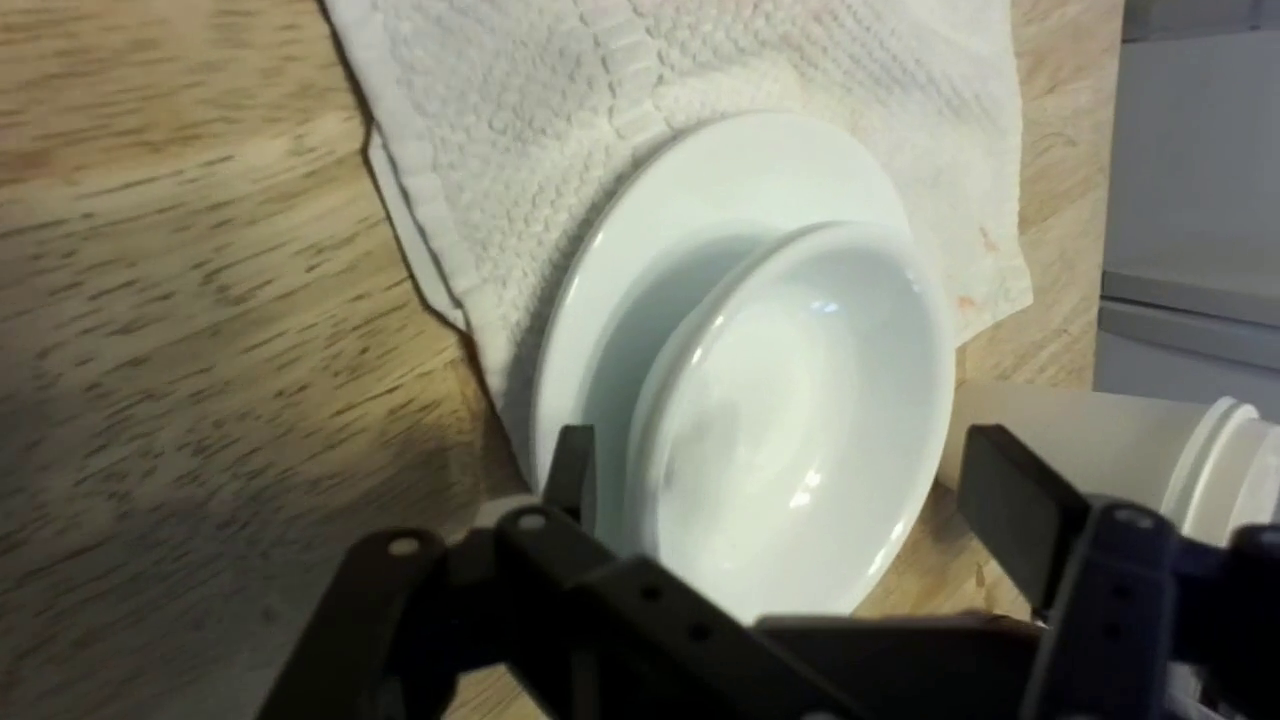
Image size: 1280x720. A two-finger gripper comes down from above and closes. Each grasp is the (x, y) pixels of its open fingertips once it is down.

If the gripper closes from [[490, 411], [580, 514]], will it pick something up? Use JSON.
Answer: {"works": false, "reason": "finger_hits_object"}

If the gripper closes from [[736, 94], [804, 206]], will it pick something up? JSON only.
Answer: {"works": false, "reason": "finger_hits_object"}

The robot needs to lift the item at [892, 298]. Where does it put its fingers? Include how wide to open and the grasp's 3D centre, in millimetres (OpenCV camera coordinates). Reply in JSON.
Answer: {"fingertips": [[805, 321], [846, 198]], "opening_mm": 41, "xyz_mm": [58, -33, 235]}

